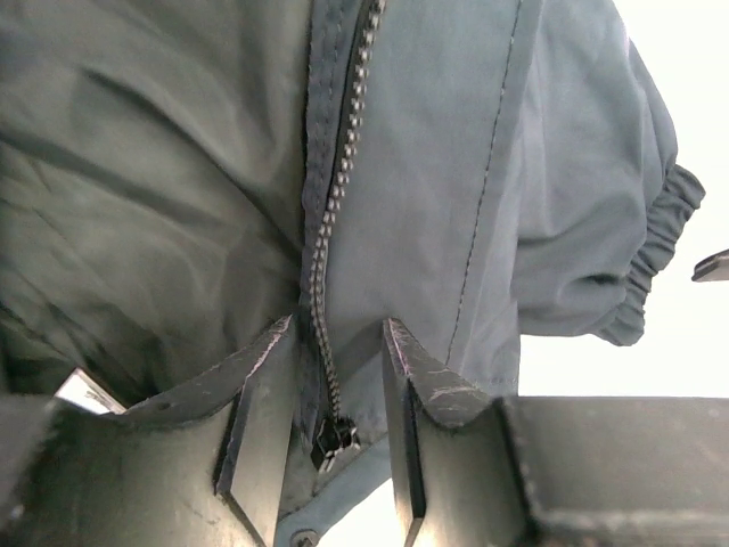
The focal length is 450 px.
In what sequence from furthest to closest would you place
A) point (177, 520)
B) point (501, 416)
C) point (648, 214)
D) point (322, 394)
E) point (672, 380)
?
point (672, 380), point (648, 214), point (322, 394), point (177, 520), point (501, 416)

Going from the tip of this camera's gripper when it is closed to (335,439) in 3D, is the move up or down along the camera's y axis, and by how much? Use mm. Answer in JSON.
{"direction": "down", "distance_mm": 37}

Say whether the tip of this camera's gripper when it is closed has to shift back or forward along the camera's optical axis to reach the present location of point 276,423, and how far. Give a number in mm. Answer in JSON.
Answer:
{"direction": "back", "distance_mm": 31}

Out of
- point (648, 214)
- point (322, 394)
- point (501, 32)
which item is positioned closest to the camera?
point (501, 32)

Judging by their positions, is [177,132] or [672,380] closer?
[177,132]

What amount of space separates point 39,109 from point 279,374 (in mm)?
103

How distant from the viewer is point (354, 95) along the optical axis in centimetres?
11.2

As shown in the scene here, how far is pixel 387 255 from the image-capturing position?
0.132 m

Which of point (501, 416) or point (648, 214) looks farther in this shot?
point (648, 214)

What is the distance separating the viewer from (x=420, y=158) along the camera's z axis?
0.407 feet

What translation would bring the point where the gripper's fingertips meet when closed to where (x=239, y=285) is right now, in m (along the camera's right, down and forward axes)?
(-0.034, -0.014, 0.004)

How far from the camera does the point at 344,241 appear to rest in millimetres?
127

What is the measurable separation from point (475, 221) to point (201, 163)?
0.087 meters

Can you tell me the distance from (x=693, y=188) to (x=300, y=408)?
0.663ft

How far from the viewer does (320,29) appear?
0.115 metres

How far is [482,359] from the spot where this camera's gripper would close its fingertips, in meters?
0.058

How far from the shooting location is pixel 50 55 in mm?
124

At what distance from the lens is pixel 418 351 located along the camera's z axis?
4.35 inches

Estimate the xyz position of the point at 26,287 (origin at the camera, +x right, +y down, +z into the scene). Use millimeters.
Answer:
(-101, 3, 136)

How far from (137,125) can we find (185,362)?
0.078 metres

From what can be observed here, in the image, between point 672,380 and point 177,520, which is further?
point 672,380

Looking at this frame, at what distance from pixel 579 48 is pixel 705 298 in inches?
7.22

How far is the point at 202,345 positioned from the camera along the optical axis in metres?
0.155

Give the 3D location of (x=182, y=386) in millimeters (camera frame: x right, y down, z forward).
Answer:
(-35, 22, 89)

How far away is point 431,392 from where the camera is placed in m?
0.084

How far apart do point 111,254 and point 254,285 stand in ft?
0.154

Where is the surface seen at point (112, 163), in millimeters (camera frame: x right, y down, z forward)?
(-74, -35, 136)
